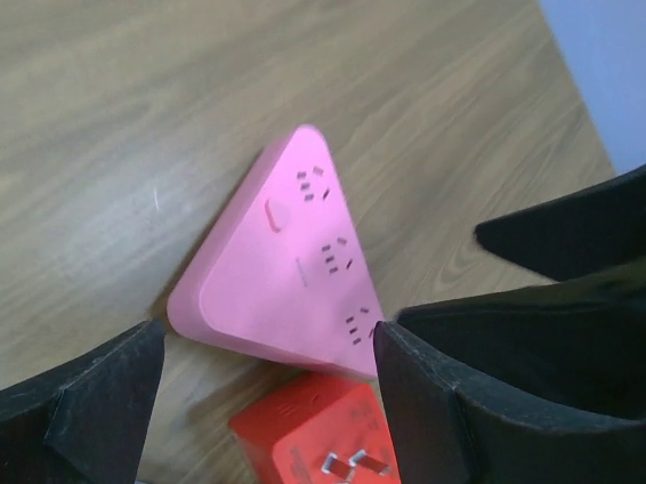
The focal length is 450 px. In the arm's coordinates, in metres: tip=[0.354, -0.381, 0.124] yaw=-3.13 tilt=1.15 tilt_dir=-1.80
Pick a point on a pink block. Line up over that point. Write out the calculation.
Pink block: at (276, 288)
Going straight down, the gripper lands at: (212, 339)
Offset right in the image ≈ 0.031 m
Offset up in the image ≈ 0.026 m
Image right, in the arm's axes = (cos(yaw), sin(yaw)) = (cos(-3.13), sin(-3.13)) = (-1.000, -0.012)
Image up, in the arm's axes = (-sin(yaw), cos(yaw)) = (0.012, -1.000)
Move = offset right * image right + offset up * image up = 0.031 * (-1.000, -0.012) + 0.026 * (0.012, -1.000) = (-0.031, -0.026) m
New position = tip + move = (0.354, -0.381) + (-0.031, -0.026) = (0.323, -0.407) m
Distance to move = sqrt((-0.031)^2 + (-0.026)^2) = 0.040 m
Lined up before moving (within 0.02 m)? 0.040 >= 0.02, so no
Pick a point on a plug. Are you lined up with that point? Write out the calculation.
Plug: at (314, 440)
Going straight down, the gripper lands at: (212, 339)
Offset right in the image ≈ 0.045 m
Offset up in the image ≈ -0.044 m
Image right, in the arm's axes = (cos(yaw), sin(yaw)) = (cos(-3.13), sin(-3.13)) = (-1.000, -0.012)
Image up, in the arm's axes = (-sin(yaw), cos(yaw)) = (0.012, -1.000)
Move = offset right * image right + offset up * image up = 0.045 * (-1.000, -0.012) + (-0.044) * (0.012, -1.000) = (-0.046, 0.043) m
New position = tip + move = (0.354, -0.381) + (-0.046, 0.043) = (0.308, -0.338) m
Distance to move = sqrt((-0.046)^2 + 0.043^2) = 0.063 m
Lined up (within 0.02 m)? 0.063 >= 0.02, so no
